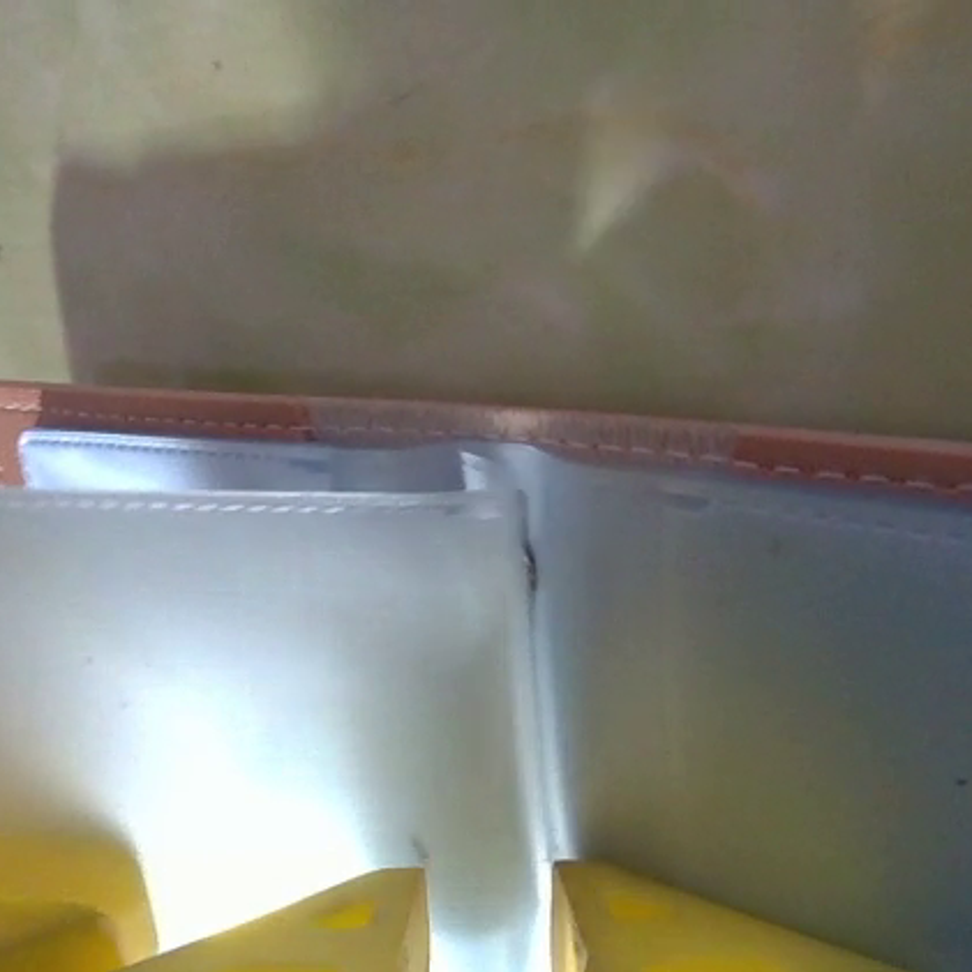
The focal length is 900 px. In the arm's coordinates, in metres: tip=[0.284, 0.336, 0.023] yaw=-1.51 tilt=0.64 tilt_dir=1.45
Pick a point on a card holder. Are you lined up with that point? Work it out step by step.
Card holder: pixel (836, 696)
Where the gripper would land, going straight down: (491, 905)
Error right in the picture ~ 0.031 m
Error up in the picture ~ 0.029 m
Picture right, in the arm's axes = (cos(yaw), sin(yaw)) = (cos(-1.51), sin(-1.51)) = (0.061, -0.998)
Picture up, in the arm's axes = (-sin(yaw), cos(yaw)) = (0.998, 0.061)
Move = error right * picture right + error up * picture up = 0.031 * (0.061, -0.998) + 0.029 * (0.998, 0.061) = (0.031, -0.029) m
New position = tip + move = (0.284, 0.336) + (0.031, -0.029) = (0.315, 0.307) m
Distance to move = sqrt(0.031**2 + (-0.029)**2) = 0.042 m
Lined up (within 0.02 m)? 0.042 >= 0.02, so no
